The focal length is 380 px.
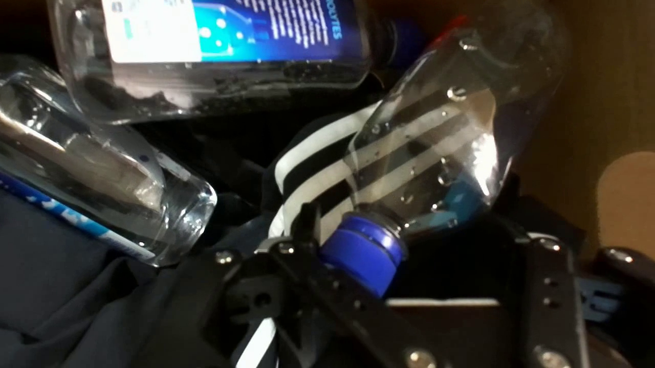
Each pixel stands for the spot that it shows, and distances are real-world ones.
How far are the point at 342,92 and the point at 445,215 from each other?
0.092 metres

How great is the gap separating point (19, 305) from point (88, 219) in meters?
0.049

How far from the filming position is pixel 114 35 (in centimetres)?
13.2

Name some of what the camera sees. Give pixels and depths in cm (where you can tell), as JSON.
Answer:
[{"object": "clear water bottle", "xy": [430, 138]}, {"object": "blue label", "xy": [276, 30], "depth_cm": 15.7}]

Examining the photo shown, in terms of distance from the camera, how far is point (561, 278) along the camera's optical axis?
98 mm

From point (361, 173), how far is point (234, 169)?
0.092 meters

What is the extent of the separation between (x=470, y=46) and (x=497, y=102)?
0.027m

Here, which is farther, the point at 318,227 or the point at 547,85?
the point at 547,85

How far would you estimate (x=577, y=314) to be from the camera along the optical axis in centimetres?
8.5

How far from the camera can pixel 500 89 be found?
158 millimetres

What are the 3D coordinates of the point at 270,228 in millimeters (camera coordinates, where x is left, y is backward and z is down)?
(36, -227, 26)

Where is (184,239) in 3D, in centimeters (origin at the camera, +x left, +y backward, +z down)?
(9.2, -23.8, 3.5)

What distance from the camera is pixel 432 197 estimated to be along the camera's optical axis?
5.80 inches

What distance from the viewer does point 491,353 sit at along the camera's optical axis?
81mm

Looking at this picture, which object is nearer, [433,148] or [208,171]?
[433,148]

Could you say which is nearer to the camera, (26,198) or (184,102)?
(184,102)

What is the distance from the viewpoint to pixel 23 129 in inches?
7.24

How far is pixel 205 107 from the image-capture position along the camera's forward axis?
0.560 feet
